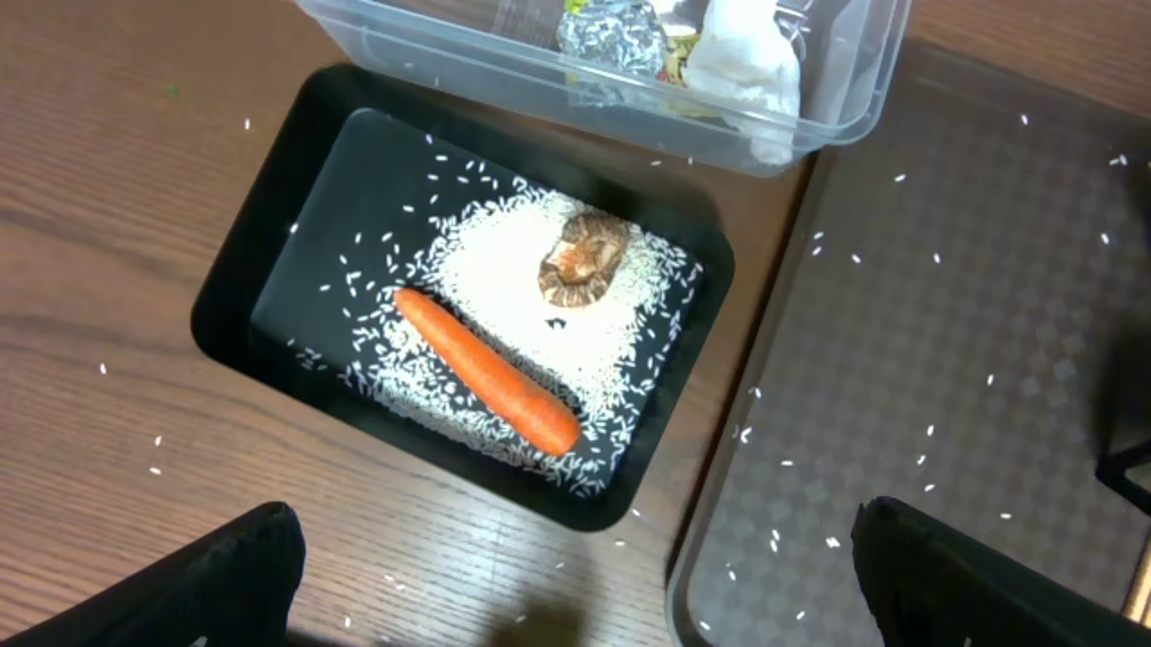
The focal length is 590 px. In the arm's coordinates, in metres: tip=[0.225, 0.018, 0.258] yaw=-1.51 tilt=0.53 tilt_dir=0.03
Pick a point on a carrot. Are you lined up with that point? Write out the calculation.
Carrot: pixel (513, 396)
Going straight down, the gripper lands at: (571, 413)
Error right in the image ≈ -0.033 m
Error up in the image ≈ 0.010 m
Image right, in the arm's axes = (cos(yaw), sin(yaw)) = (cos(-1.51), sin(-1.51)) = (0.061, -0.998)
Image up, in the arm's axes = (-sin(yaw), cos(yaw)) = (0.998, 0.061)
Move = error right × image right + error up × image up = -0.033 × (0.061, -0.998) + 0.010 × (0.998, 0.061) = (0.008, 0.034) m
New position = tip + move = (0.225, 0.018) + (0.008, 0.034) = (0.233, 0.052) m
Length of the move = √(0.008² + 0.034²) = 0.035 m
Lined up (within 0.02 m)? 0.035 ≥ 0.02, so no
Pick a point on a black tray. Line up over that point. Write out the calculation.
Black tray: pixel (346, 90)
Going straight down, the gripper lands at: (571, 413)
Error right in the image ≈ -0.143 m
Error up in the image ≈ 0.198 m
Image right, in the arm's axes = (cos(yaw), sin(yaw)) = (cos(-1.51), sin(-1.51)) = (0.061, -0.998)
Image up, in the arm's axes = (-sin(yaw), cos(yaw)) = (0.998, 0.061)
Move = error right × image right + error up × image up = -0.143 × (0.061, -0.998) + 0.198 × (0.998, 0.061) = (0.189, 0.155) m
New position = tip + move = (0.225, 0.018) + (0.189, 0.155) = (0.414, 0.173) m
Length of the move = √(0.189² + 0.155²) = 0.244 m
Lined up to begin with (within 0.02 m)? 0.244 ≥ 0.02, so no
